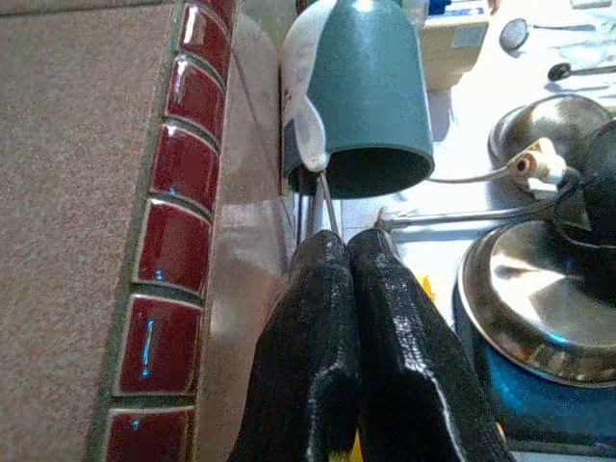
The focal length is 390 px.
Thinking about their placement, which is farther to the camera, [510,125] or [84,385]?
[510,125]

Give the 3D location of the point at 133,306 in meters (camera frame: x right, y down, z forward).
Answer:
(-0.039, 0.018, 0.086)

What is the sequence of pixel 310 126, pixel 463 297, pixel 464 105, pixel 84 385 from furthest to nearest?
pixel 464 105 → pixel 463 297 → pixel 310 126 → pixel 84 385

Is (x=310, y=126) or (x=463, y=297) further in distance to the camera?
(x=463, y=297)

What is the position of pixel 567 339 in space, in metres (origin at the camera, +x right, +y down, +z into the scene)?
(0.346, 0.149, 0.517)

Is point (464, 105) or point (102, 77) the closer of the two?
point (102, 77)

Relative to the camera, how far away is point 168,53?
11.9 cm

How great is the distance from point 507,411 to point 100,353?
607 mm

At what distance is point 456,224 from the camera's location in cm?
68.9

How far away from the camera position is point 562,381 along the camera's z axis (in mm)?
525

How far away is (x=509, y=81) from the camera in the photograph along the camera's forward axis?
0.793m

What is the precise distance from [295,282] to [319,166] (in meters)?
0.113

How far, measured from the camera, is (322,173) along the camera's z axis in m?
0.188

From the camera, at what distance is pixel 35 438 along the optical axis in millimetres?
77

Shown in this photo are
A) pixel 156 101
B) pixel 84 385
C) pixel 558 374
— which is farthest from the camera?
pixel 558 374

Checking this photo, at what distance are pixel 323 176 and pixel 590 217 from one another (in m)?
0.499

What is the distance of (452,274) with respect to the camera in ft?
2.157

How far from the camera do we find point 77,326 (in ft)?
0.282

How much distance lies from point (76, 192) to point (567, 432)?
659mm

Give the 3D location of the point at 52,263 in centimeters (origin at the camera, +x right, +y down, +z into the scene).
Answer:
(-6.1, 0.9, 9.3)

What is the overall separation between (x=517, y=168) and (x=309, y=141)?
439 millimetres

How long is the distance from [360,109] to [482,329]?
0.505m

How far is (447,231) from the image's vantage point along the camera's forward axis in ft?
2.254
